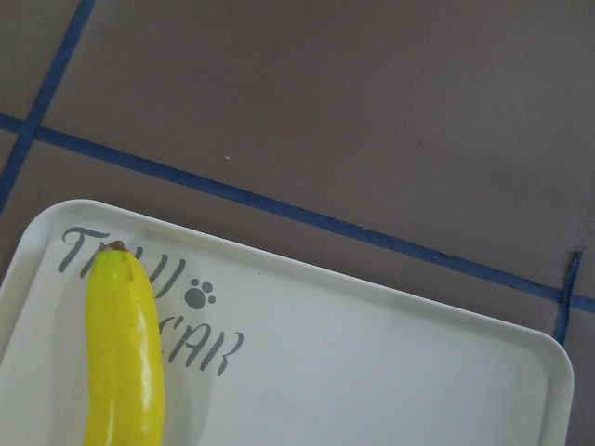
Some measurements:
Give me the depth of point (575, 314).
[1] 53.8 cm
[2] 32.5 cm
2
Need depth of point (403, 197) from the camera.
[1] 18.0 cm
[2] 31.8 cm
2
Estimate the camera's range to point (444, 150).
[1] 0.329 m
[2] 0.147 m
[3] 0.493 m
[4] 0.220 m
1
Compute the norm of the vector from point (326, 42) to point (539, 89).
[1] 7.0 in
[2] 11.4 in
1
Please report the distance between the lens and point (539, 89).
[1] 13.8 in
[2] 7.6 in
1
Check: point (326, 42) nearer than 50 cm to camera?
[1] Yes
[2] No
1
